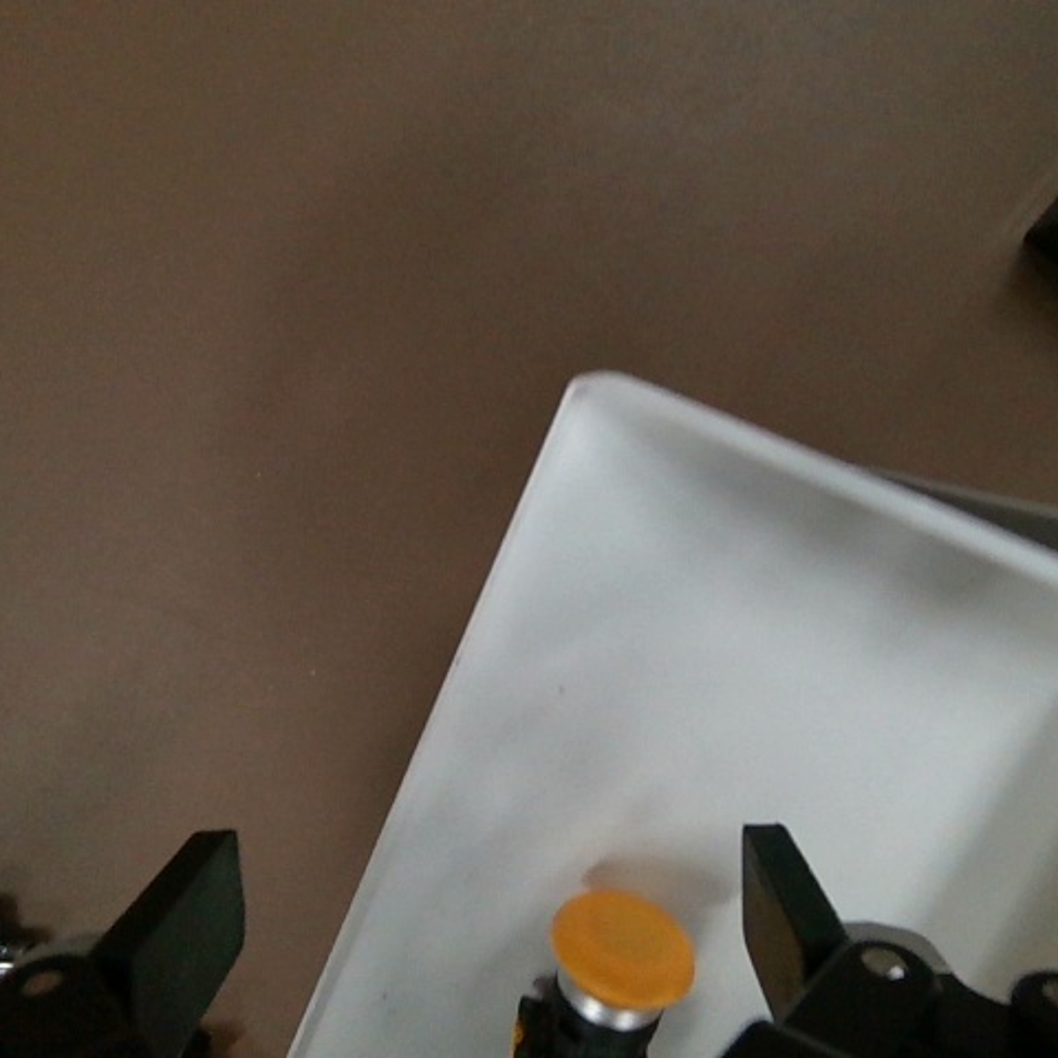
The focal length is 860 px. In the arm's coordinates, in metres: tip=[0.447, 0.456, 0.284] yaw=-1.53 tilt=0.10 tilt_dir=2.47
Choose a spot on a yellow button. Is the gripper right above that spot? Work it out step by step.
Yellow button: at (622, 955)
Going straight down, the gripper lands at: (522, 707)
Offset right in the image ≈ 0.027 m
Offset up in the image ≈ -0.058 m
Image right, in the arm's axes = (cos(yaw), sin(yaw)) = (cos(-1.53), sin(-1.53)) = (0.041, -0.999)
Image up, in the arm's axes = (-sin(yaw), cos(yaw)) = (0.999, 0.041)
Move = offset right · image right + offset up · image up = 0.027 · (0.041, -0.999) + (-0.058) · (0.999, 0.041) = (-0.057, -0.029) m
New position = tip + move = (0.447, 0.456) + (-0.057, -0.029) = (0.390, 0.427) m
Length of the move = √((-0.057)² + (-0.029)²) = 0.064 m
Lined up (within 0.02 m)? 0.064 ≥ 0.02, so no
